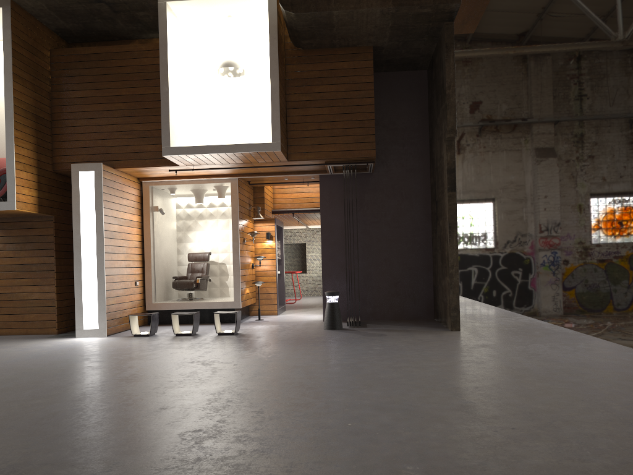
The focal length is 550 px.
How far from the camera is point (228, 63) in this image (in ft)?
31.3

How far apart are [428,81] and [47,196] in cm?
767

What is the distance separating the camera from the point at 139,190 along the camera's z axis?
11.4 metres

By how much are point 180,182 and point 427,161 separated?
5.10 m

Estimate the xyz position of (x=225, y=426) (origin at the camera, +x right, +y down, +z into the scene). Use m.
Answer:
(-0.66, 1.18, 4.01)

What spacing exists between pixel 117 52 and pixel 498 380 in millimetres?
8894

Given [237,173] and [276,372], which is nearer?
[276,372]

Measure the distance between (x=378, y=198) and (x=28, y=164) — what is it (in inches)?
256

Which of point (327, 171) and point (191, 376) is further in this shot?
point (327, 171)

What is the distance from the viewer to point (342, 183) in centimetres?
1128

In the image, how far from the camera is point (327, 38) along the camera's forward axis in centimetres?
947

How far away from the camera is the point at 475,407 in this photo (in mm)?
4353

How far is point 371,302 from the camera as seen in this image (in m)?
11.2

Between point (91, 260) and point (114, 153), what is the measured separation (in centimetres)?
207

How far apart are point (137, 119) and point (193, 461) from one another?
326 inches

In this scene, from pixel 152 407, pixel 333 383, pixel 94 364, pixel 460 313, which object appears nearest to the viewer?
pixel 152 407

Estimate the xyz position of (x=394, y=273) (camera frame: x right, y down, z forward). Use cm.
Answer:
(159, 17, 1120)

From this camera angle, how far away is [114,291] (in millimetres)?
10061

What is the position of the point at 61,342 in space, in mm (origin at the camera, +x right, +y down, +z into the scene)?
(-4247, 1289, 9118)

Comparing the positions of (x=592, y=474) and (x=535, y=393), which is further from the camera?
(x=535, y=393)

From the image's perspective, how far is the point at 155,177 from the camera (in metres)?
11.2

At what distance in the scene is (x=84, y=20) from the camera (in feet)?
32.8

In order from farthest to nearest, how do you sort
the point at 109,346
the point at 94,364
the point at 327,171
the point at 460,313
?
the point at 460,313, the point at 327,171, the point at 109,346, the point at 94,364
